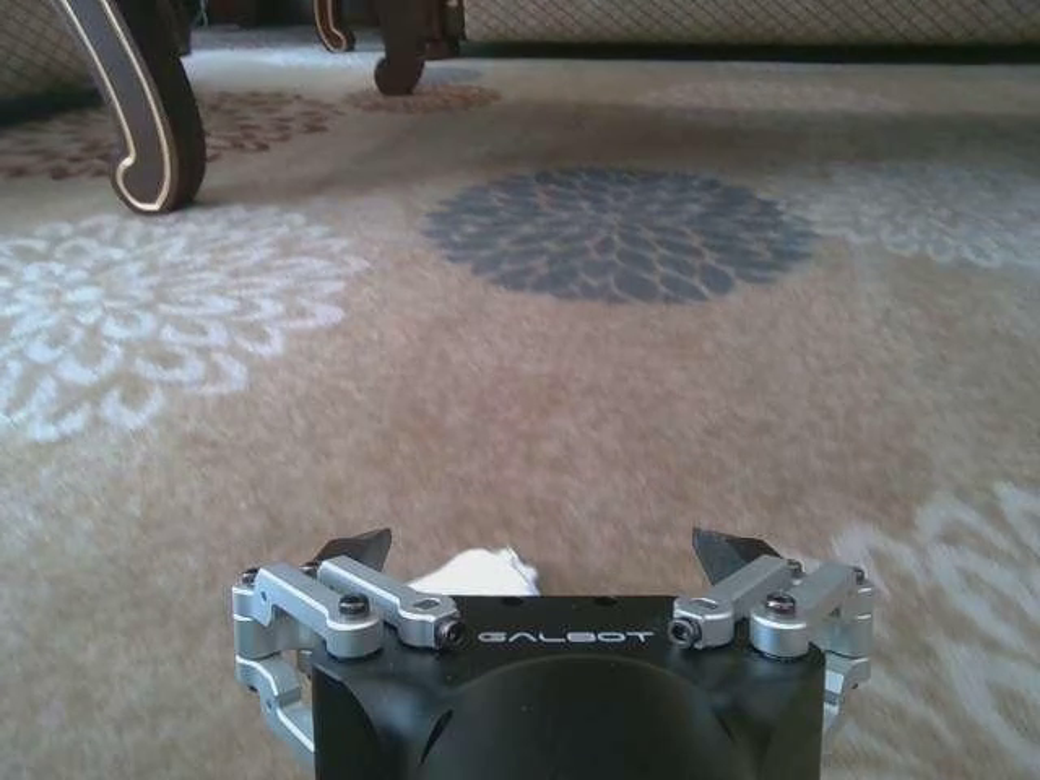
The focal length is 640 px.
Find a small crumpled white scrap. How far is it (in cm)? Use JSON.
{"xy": [475, 569], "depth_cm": 25.3}
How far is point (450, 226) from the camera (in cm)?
62.5
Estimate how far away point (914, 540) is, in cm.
28.5
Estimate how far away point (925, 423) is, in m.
0.355
